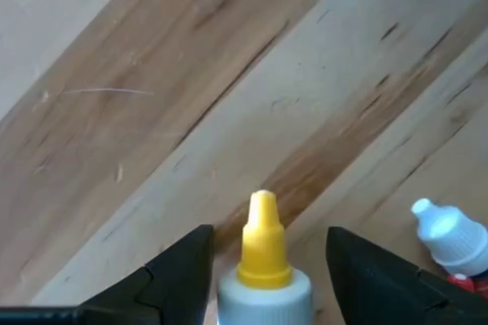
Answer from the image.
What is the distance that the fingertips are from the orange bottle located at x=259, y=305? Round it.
3 cm
